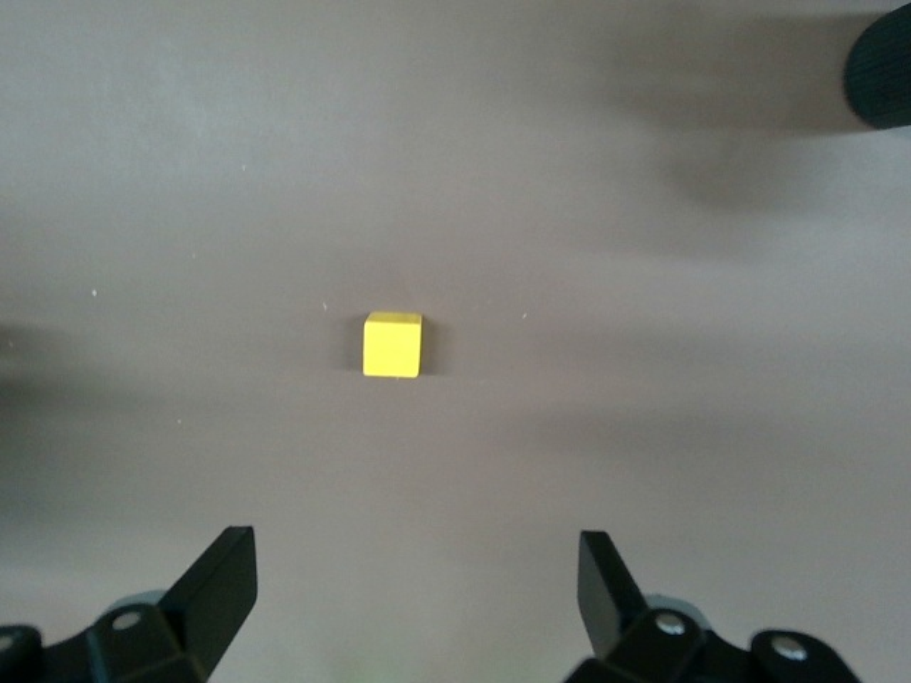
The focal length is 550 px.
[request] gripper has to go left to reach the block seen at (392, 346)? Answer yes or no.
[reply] yes
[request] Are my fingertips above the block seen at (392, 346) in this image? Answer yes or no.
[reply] no
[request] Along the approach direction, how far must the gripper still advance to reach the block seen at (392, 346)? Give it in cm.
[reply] about 32.4 cm
